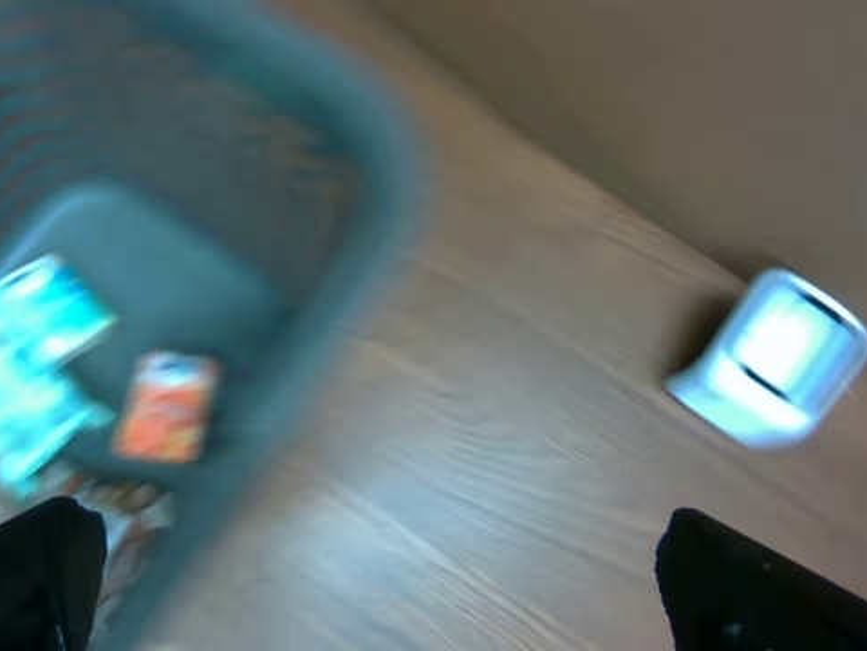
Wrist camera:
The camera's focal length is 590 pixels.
[request] fingertips—the basket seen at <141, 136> distance?
Options: 25.3 cm | 35.8 cm
[reply] 35.8 cm
[request] Does the snack bag seen at <168, 400> lie on the left-hand or right-hand side of the gripper?
Options: right | left
[reply] left
[request] Give the along-axis distance from the fingertip plane to the snack bag seen at <168, 400>.
Options: 40.2 cm | 28.3 cm
[reply] 28.3 cm
